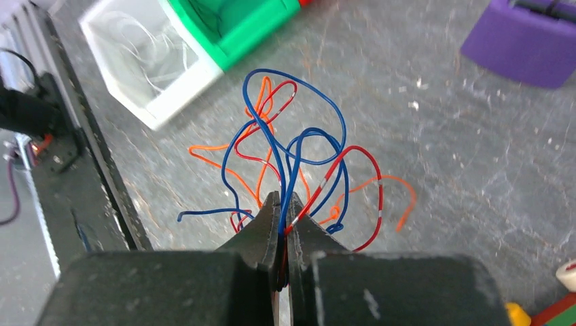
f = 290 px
Operator: How far away from the viewer does the point at (350, 61) sit? (in centimeters)
Robot: ~34.0 cm.
Operator: How far does the camera sit from the point at (100, 25)? (in centimeters)
Robot: ~40.0 cm.
Operator: the depth at the point at (514, 120)? (in centimeters)
Robot: ~27.3 cm.
Operator: how much further is the point at (148, 245) than the point at (302, 219) from the cam
(in centimeters)
Robot: ~27.8 cm.
Operator: Work out how far the point at (358, 97) is from the camera's viewpoint. (in centimeters)
Robot: ~32.8 cm.
Operator: How far does the camera sit from the point at (536, 305)? (in centimeters)
Robot: ~24.1 cm.
Operator: Say how far the point at (358, 97) is from the point at (536, 305). (in centimeters)
Robot: ~24.5 cm.
Operator: How much distance lies between the point at (100, 25) and the point at (514, 120), point to point? (in centimeters)
Robot: ~50.9 cm.
